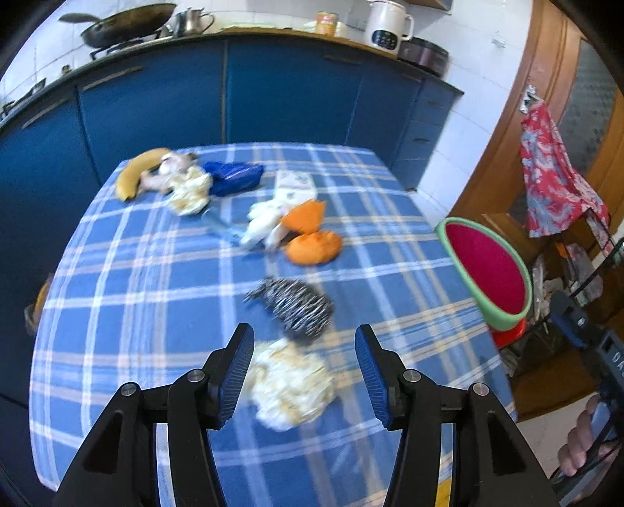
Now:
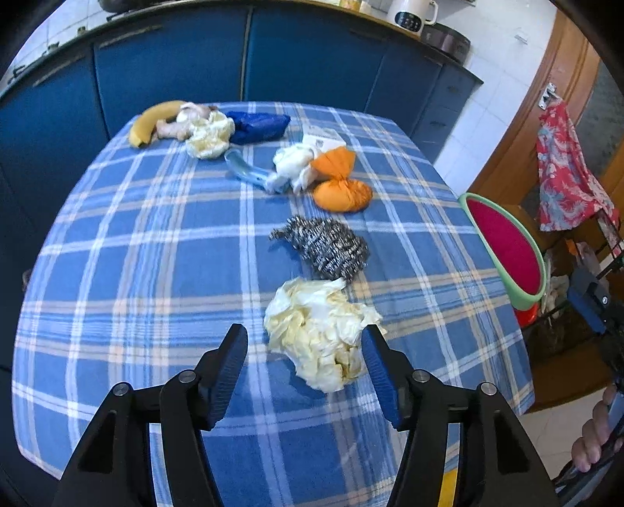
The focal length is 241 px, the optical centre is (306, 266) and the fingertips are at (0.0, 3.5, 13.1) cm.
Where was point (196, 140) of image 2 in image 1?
[176, 199]
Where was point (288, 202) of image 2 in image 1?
[264, 258]
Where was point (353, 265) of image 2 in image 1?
[318, 323]
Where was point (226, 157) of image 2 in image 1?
[203, 218]
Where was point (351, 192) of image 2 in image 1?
[321, 245]
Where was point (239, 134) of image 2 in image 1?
[217, 186]
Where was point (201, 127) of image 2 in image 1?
[180, 184]
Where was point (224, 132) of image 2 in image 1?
[202, 188]
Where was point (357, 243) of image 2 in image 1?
[321, 302]
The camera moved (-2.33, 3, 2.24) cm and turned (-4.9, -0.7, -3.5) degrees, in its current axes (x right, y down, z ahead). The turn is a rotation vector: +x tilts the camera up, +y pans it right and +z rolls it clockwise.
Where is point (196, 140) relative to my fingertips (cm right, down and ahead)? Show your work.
Match in image 1: (176, 199)
Lens distortion: too large to triangulate
Depth by eye ≈ 22.1 cm
Right of the camera ≈ -12.2 cm
Down from the camera ≈ -14.0 cm
From the fingertips = (right, down, depth) − fingertips = (-12.2, -14.0, 22.1) − (0.0, 3.5, 13.1) = (-12.2, -17.5, 9.0) cm
If I closed now, would that point be between the fingertips? no
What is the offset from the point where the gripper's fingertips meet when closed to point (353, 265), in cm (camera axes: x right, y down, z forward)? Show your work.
Match in image 1: (318, 323)
Lens distortion: small
With the camera's turn undone = (318, 323) rotated by (4.9, 0.7, 3.5) degrees = (318, 302)
Parallax in y = 302 − 265 = 37 px
Pixels from centre = 302 − 266 = 36 px
Depth = (focal length × move down − pixels from centre × move ahead) ÷ parallax = (241 × 3 − 36 × 2.24) ÷ 37 = (723 − 80.64) ÷ 37 = 642.36 ÷ 37 = 17.4 cm
Right of the camera = (x − centre x) × depth ÷ focal length = (353 − 306) × 17.4 ÷ 241 = 3.4 cm
Down from the camera = (y − centre y) × depth ÷ focal length = (265 − 266) × 17.4 ÷ 241 = -0.1 cm
From the fingertips = (right, down, depth) − fingertips = (3.4, -0.1, 17.4) − (0.0, 3.5, 13.1) = (3.4, -3.6, 4.3) cm
If I closed now, would that point be between the fingertips? no
